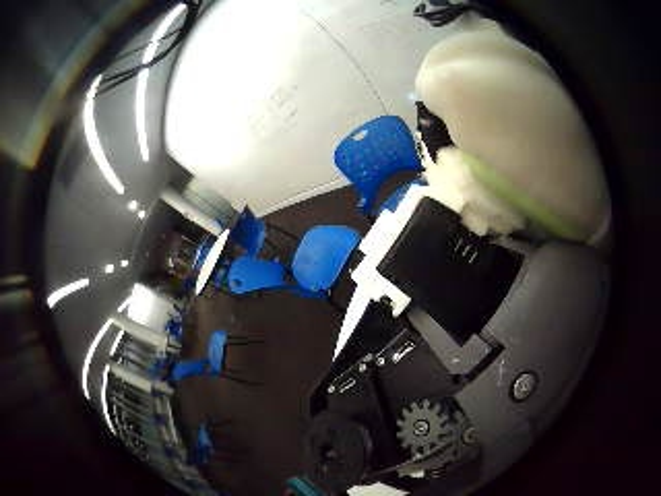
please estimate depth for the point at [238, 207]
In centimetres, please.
354.8 cm
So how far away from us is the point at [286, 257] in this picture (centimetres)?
204.3 cm
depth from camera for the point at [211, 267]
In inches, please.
53.1 in
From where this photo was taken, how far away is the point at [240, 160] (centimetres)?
208.2 cm
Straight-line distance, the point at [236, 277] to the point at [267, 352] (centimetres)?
127.6 cm
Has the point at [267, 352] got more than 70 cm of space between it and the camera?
Yep
